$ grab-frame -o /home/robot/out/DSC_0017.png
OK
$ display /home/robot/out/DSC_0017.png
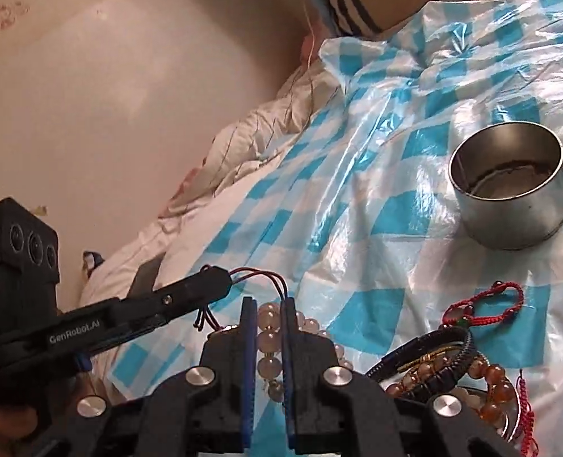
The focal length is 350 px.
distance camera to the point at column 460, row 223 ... 11 in
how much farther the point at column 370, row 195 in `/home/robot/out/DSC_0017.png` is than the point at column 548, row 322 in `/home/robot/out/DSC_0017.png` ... 8 in
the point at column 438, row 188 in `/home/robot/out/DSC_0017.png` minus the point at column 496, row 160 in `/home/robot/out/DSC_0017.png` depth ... 2 in
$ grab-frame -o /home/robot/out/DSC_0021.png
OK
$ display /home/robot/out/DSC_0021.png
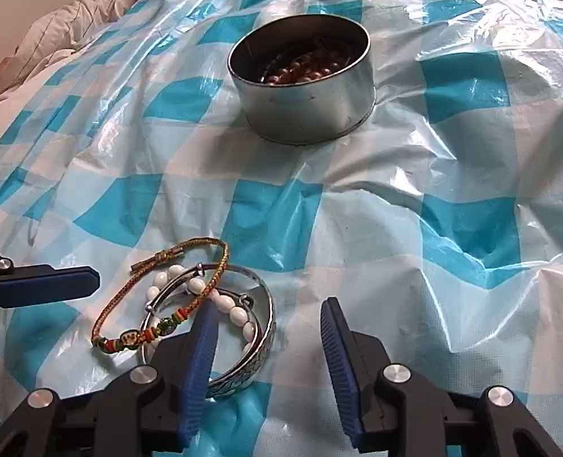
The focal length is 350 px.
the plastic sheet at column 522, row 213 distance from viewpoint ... 6 in
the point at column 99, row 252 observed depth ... 8 in
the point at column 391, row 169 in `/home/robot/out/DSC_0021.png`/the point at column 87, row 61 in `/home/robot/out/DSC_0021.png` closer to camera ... The point at column 391, row 169 in `/home/robot/out/DSC_0021.png`
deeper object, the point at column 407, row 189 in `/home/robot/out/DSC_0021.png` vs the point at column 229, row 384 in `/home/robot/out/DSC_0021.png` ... The point at column 407, row 189 in `/home/robot/out/DSC_0021.png`
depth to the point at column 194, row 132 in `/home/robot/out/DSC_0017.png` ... 38 in
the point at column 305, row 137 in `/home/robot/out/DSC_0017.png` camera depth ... 26 in
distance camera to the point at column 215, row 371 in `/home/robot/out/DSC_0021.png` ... 5 in
